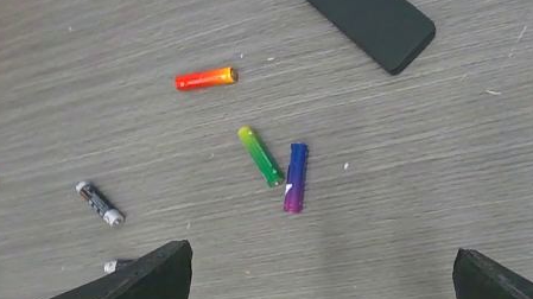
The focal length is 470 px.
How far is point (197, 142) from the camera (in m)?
0.315
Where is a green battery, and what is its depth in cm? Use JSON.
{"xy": [273, 176], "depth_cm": 28.9}
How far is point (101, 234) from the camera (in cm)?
32.7
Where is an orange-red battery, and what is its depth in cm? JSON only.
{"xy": [221, 76], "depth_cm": 30.5}
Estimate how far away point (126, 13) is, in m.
0.345
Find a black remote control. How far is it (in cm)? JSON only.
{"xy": [368, 11], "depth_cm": 28.1}
